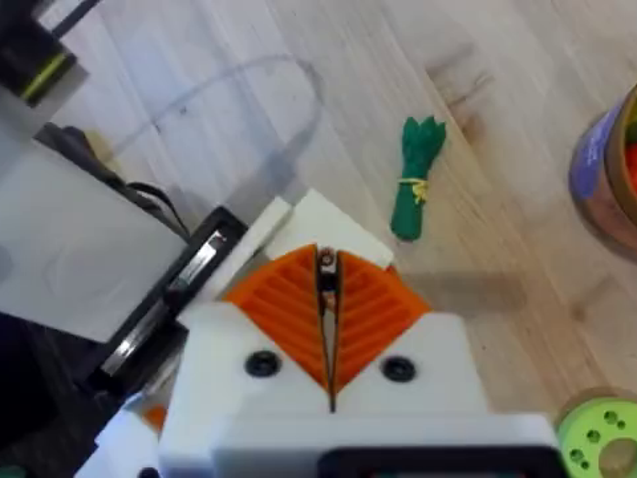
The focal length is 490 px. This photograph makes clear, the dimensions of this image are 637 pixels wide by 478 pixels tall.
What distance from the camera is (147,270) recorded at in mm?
210

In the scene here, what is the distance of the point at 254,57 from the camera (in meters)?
0.425

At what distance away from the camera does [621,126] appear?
29.8 centimetres

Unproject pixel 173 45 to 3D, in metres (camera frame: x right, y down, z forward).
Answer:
(-0.130, -0.173, 0.433)

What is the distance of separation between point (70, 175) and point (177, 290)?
69mm

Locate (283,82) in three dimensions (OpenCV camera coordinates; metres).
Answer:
(-0.031, -0.136, 0.421)

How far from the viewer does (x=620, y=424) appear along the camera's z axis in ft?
1.205

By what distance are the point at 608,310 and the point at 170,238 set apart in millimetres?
348

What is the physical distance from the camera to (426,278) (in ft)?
1.314

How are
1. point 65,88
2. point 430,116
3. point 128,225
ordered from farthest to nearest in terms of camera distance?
point 430,116 > point 128,225 > point 65,88

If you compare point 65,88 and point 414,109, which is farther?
point 414,109

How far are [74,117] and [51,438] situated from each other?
3.875ft

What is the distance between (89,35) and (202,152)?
0.508 ft

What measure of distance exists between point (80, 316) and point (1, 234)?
0.048 meters

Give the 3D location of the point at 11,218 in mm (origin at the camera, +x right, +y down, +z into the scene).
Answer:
(-101, -7, 161)

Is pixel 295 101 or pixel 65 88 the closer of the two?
pixel 65 88

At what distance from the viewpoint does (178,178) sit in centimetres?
42.5

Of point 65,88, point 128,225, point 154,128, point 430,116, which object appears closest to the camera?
point 65,88

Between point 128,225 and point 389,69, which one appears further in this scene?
point 389,69

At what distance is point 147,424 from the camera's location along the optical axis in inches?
8.75

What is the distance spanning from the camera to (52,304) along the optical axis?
0.185 m

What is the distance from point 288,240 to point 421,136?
198 millimetres

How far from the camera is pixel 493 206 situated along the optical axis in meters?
0.399
